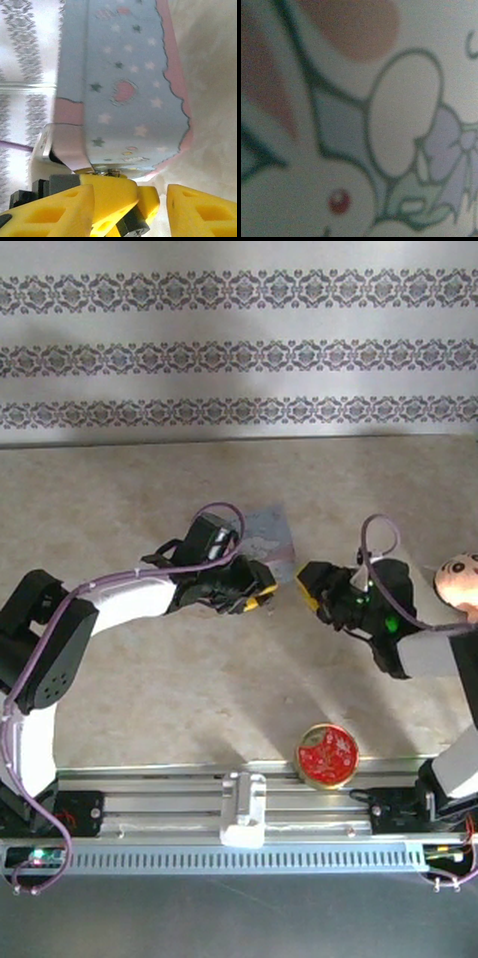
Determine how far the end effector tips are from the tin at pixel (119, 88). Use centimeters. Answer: 5.2 centimeters
